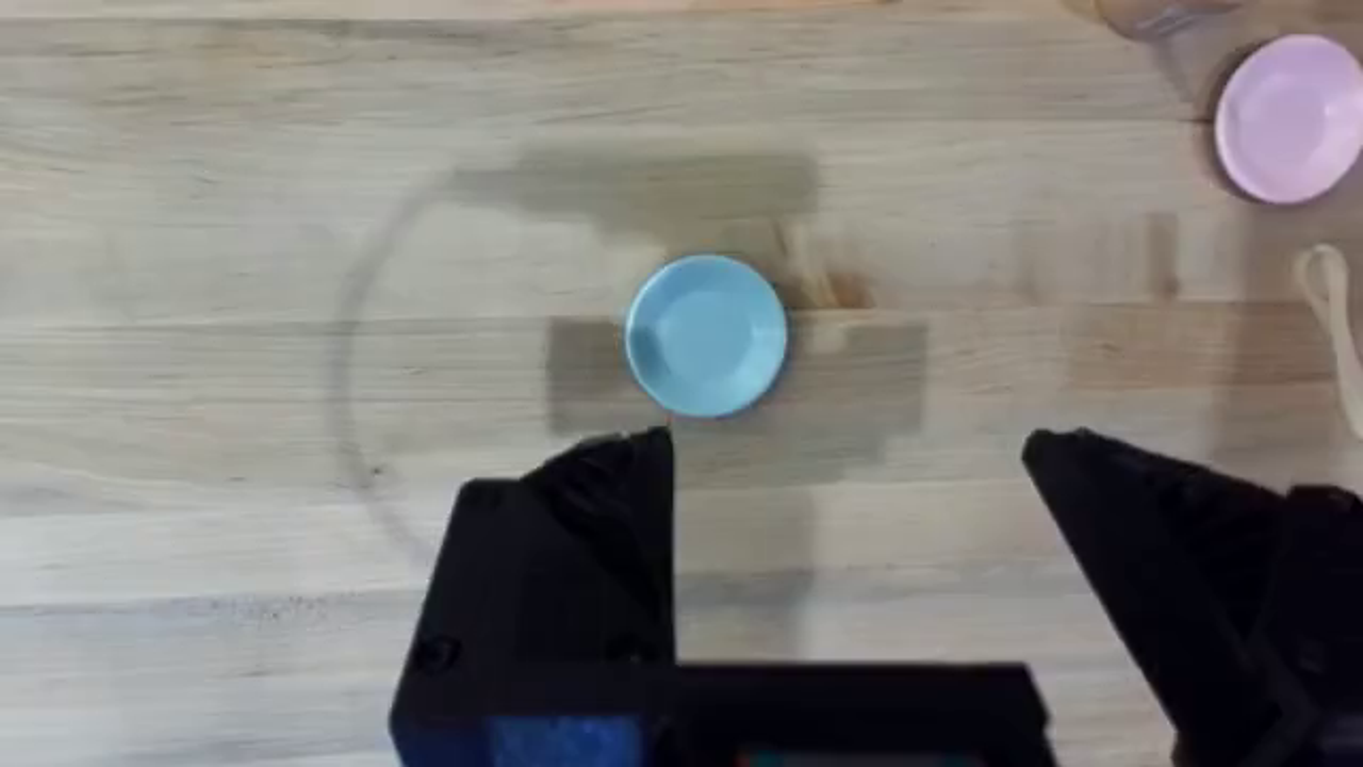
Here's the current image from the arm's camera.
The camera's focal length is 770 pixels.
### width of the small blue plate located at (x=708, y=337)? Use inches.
Around 3.2 inches, I'd say.

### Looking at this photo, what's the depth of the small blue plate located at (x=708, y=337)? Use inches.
Roughly 15.2 inches.

